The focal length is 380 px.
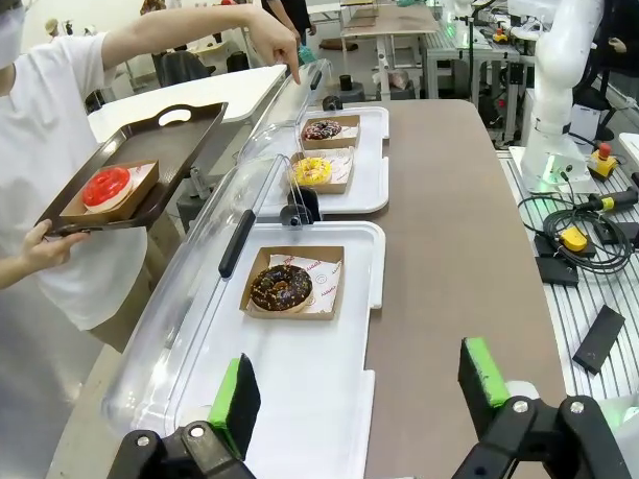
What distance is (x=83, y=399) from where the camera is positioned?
143.5cm

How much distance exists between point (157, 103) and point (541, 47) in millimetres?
1486

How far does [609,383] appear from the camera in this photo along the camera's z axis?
0.489m

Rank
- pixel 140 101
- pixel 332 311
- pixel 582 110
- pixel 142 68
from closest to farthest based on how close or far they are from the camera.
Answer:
pixel 332 311, pixel 140 101, pixel 582 110, pixel 142 68

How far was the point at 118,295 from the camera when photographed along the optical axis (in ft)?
2.549

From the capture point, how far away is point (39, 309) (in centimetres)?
194.7

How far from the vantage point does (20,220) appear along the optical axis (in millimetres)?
519

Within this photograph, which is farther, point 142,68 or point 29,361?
point 142,68

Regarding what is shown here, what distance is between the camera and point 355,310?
53.1 cm

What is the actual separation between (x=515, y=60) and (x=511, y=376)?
6.979ft

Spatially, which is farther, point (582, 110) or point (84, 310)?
point (582, 110)

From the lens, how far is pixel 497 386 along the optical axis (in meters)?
0.102

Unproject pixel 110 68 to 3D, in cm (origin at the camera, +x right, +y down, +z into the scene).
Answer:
(-42.6, -35.0, 63.2)

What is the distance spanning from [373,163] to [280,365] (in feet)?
1.615

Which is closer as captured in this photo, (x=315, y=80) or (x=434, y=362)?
(x=434, y=362)

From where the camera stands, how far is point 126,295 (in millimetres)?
798

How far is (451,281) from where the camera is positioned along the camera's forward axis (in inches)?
21.67

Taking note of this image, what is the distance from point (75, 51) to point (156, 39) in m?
0.178

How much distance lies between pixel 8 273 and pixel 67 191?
0.179m

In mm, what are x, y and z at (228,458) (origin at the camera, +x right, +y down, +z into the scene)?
(-24, 57, 86)

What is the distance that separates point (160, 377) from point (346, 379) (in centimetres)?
23.5

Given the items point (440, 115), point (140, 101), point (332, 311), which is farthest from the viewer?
point (140, 101)

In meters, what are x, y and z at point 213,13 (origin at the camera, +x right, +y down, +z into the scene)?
(-0.187, -0.399, 0.566)
